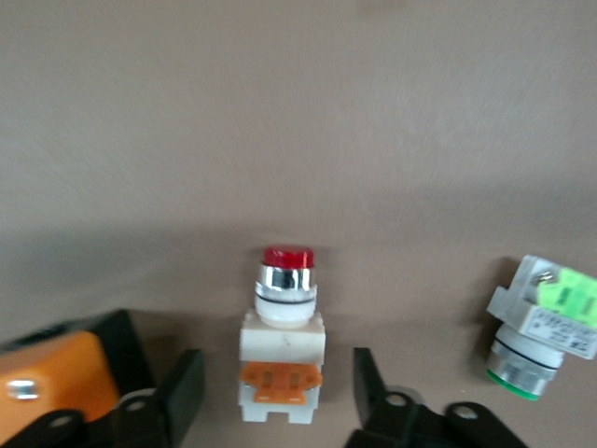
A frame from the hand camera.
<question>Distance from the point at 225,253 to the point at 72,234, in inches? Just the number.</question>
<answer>2.9</answer>
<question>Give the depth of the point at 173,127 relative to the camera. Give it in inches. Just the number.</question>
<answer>6.7</answer>
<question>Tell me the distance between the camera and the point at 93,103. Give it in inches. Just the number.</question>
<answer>6.6</answer>
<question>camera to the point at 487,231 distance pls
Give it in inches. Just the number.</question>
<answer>7.1</answer>
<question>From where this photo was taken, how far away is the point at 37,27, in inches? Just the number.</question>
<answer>6.4</answer>
